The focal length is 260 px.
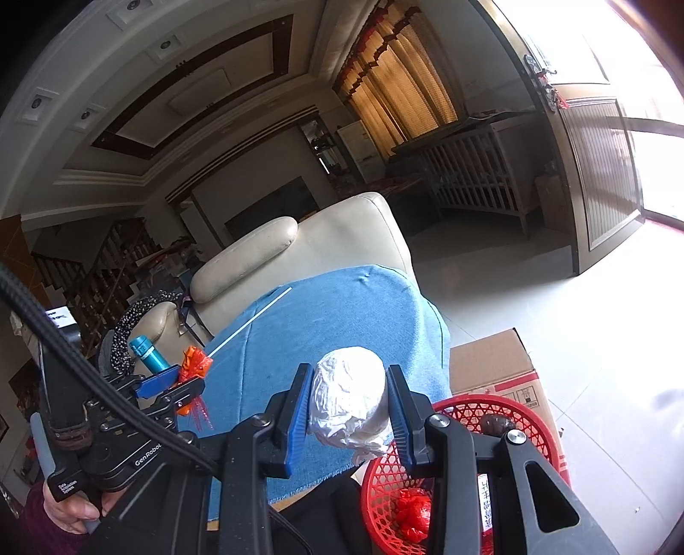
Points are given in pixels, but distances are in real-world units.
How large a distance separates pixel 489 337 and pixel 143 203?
5.96 metres

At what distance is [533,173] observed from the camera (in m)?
1.34

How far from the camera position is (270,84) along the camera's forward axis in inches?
121.62

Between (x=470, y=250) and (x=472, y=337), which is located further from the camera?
(x=470, y=250)

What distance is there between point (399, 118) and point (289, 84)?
2.10 meters

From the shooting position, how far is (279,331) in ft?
2.26

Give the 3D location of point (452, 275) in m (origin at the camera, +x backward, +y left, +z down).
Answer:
(-1.678, -0.721, -0.173)

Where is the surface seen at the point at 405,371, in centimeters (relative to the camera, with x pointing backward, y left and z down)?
(-35.6, -8.2, 9.9)

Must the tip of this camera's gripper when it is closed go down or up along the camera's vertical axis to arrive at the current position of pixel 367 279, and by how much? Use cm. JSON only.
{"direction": "up", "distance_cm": 9.4}

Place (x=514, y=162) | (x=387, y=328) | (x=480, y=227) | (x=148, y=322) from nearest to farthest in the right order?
(x=387, y=328) → (x=148, y=322) → (x=514, y=162) → (x=480, y=227)

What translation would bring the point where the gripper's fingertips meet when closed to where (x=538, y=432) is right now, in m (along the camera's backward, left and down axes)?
(-0.089, -0.225, 0.118)

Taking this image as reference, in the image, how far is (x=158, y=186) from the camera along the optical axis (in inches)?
149.95

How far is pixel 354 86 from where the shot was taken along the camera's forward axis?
3.24 metres

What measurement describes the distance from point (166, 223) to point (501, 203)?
5.47 metres

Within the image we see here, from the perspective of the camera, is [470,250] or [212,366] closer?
[212,366]

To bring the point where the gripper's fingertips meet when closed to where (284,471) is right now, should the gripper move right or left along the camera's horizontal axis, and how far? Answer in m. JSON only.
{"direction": "left", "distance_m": 0.019}

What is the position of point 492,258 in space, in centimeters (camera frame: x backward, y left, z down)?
(-157.7, -99.0, -28.9)

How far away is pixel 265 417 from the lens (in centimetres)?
7.9

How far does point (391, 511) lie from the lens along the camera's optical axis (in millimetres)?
260

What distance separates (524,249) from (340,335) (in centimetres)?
155.8

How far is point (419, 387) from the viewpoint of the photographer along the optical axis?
35.6 centimetres

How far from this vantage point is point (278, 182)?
4463 millimetres

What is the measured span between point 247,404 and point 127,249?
467.5 cm

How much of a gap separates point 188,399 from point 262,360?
418mm

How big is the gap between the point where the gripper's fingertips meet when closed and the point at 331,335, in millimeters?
414

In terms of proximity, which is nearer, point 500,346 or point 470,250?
point 500,346

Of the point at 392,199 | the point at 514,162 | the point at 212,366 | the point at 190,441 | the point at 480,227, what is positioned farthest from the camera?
the point at 392,199
